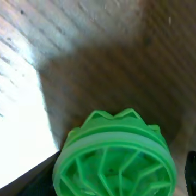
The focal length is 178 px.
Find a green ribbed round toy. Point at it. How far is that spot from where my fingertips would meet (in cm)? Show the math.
Where the fingertips would meet: pixel (122, 160), depth ≈ 9.5 cm
Green ribbed round toy: pixel (112, 147), depth ≈ 6.5 cm
Ahead = object depth - fingertip depth = 6.5 - 9.5 = -3.0 cm
Right of the fingertips ≈ -0.3 cm
Down from the fingertips ≈ -1.6 cm
Total distance = sqrt(ahead^2 + right^2 + down^2) = sqrt((-3.0)^2 + (-0.3)^2 + (-1.6)^2) = 3.4 cm
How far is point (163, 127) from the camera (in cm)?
9.0
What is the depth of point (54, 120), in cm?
8.5
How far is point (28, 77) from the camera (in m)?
0.075
